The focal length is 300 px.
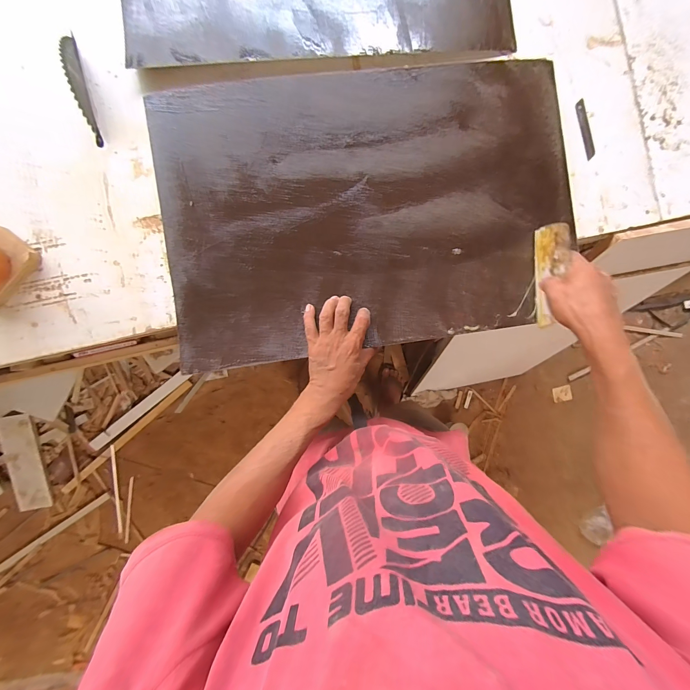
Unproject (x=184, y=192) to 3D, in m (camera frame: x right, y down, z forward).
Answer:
(-0.230, -0.218, 0.428)

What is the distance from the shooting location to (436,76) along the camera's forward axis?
0.443 meters

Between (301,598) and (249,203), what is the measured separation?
0.450 metres

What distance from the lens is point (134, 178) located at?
458 millimetres

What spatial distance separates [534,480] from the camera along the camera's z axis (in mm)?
1278

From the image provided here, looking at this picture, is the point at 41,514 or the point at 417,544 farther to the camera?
the point at 41,514

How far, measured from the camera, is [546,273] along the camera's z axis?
42.5 cm

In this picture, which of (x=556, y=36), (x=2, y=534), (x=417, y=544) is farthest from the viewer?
(x=2, y=534)

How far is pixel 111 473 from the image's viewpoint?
1.172m

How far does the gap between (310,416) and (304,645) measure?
221 mm

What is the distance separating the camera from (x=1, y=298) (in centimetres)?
43.4

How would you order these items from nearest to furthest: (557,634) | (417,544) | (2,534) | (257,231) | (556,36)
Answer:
1. (557,634)
2. (417,544)
3. (257,231)
4. (556,36)
5. (2,534)

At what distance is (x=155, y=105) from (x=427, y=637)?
632mm

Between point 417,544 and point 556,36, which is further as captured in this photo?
point 556,36

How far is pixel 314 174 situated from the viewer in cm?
43.4

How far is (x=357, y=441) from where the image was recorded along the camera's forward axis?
39.0 cm

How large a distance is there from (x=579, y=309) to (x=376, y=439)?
0.920 feet

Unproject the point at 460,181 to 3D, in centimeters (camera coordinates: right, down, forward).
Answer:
(17.3, -24.5, 44.8)

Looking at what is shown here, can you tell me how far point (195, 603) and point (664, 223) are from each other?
0.838 metres

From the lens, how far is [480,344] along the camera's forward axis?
1251mm

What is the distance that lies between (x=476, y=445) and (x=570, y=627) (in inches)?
51.55

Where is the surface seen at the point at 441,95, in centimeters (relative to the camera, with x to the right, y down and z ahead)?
(14.4, -37.2, 44.5)

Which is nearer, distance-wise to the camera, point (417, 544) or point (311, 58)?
point (417, 544)
